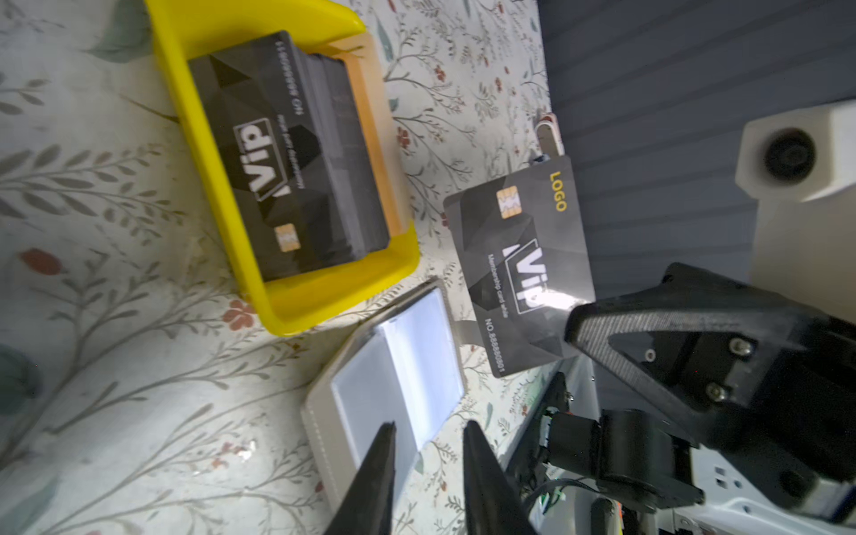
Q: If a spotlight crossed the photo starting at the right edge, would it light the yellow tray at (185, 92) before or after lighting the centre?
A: After
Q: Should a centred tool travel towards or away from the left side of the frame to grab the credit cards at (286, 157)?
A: Towards
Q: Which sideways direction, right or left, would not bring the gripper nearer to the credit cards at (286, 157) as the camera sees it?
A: Right
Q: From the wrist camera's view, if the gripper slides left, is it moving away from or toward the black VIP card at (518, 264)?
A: Away from
